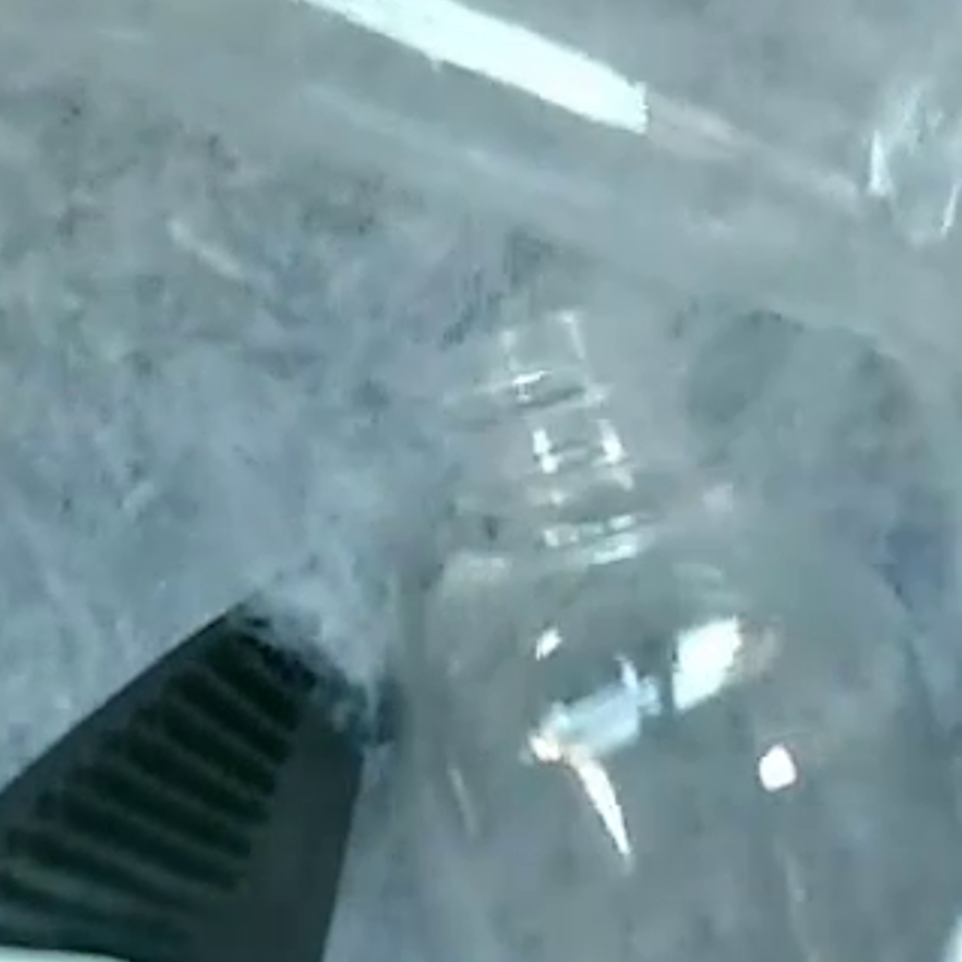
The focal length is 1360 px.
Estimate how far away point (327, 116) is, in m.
0.125
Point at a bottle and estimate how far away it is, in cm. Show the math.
Location: (680, 761)
Opposite edges: (408, 702), (924, 702)
Apparent size = 924 - 408 = 516 px
Actual size: about 4.6 cm
Distance = focal length * actual size / apparent size = 1360 * 4.6 / 516 = 12.1 cm
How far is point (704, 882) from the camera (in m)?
0.121
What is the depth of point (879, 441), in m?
0.126
